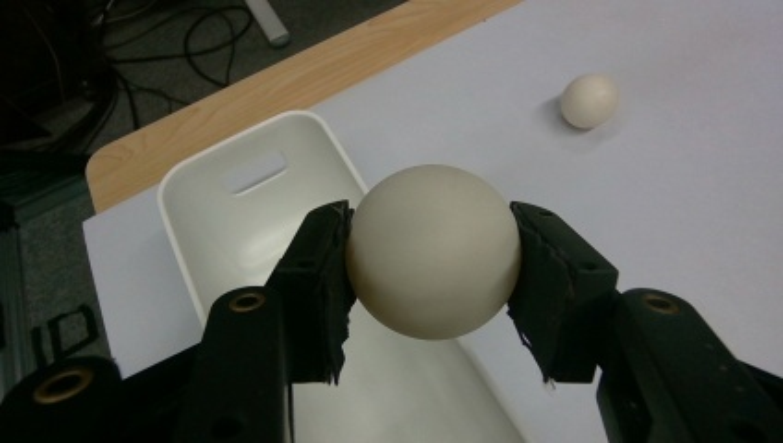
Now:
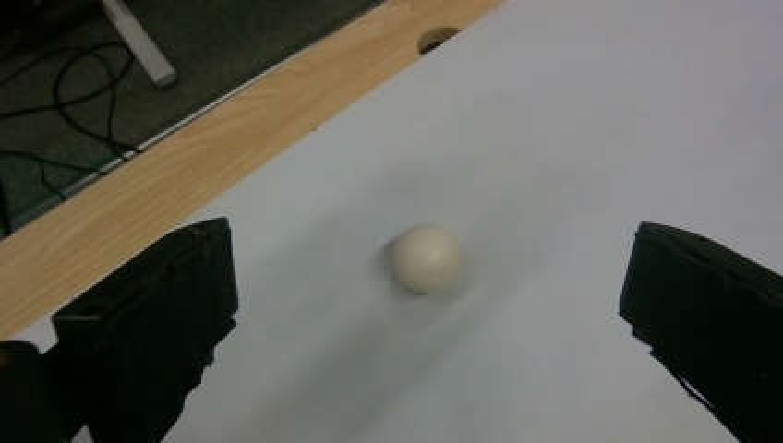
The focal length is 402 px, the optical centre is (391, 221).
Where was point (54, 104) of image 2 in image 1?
[184, 53]
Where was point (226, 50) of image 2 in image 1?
[333, 20]
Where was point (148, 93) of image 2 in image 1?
[263, 50]
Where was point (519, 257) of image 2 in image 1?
[654, 115]
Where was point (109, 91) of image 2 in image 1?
[230, 46]
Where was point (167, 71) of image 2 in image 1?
[281, 32]
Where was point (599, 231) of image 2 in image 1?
[725, 104]
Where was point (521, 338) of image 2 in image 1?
[655, 167]
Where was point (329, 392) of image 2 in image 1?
[500, 184]
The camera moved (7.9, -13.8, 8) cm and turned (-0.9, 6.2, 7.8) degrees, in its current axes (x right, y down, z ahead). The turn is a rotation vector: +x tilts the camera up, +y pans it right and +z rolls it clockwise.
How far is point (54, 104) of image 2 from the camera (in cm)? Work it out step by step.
Match in image 1: (184, 53)
Lens distortion: small
Corrected for the turn = (184, 53) rotated by (0.9, -6.2, -7.8) degrees = (100, 69)
Parallax in x = 100 - 54 = 46 px
Pixels from centre = 100 - 391 = -291 px
Depth = (focal length * move right - pixels from centre * move ahead) / parallax = (402 * 7.9 - (-291) * 8) / 46 = (3175.8 - (-2328)) / 46 = 5503.8 / 46 = 119.6 cm
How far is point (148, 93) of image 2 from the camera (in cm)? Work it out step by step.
Match in image 1: (263, 50)
Lens distortion: small
Corrected for the turn = (263, 50) rotated by (0.9, -6.2, -7.8) degrees = (188, 58)
Parallax in x = 188 - 148 = 40 px
Pixels from centre = 188 - 391 = -203 px
Depth = (focal length * move right - pixels from centre * move ahead) / parallax = (402 * 7.9 - (-203) * 8) / 40 = (3175.8 - (-1624)) / 40 = 4799.8 / 40 = 120.0 cm
